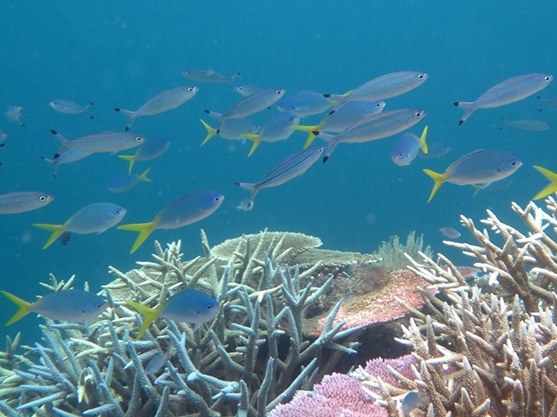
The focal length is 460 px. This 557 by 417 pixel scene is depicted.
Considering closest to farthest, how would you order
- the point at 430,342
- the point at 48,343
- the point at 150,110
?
the point at 430,342, the point at 48,343, the point at 150,110

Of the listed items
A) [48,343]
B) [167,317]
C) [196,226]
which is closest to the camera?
[167,317]

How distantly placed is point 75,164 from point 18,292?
21600mm

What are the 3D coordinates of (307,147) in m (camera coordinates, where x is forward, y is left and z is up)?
(4.98, -0.31, 0.67)

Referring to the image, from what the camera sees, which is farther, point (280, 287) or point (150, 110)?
point (150, 110)

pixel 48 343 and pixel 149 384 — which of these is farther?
pixel 48 343

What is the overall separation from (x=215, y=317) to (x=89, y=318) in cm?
101

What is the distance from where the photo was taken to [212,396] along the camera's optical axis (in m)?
3.34

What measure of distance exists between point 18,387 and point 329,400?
3053 millimetres

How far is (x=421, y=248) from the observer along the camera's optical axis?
23.9ft

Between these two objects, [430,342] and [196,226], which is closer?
[430,342]

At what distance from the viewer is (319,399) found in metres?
2.74

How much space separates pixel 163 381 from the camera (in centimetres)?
330

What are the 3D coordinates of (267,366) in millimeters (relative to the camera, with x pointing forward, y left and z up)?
(3191, 63, -1048)

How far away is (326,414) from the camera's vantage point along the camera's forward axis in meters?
2.62

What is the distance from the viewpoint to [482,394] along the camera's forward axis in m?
1.96

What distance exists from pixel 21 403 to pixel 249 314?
232cm

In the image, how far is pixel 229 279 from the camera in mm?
4573

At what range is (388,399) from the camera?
6.74ft

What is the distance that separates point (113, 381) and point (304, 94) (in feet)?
12.9

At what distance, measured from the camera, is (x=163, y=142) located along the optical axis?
7.08 meters

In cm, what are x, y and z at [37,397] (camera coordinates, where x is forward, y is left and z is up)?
(435, 210, -164)

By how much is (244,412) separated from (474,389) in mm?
1659
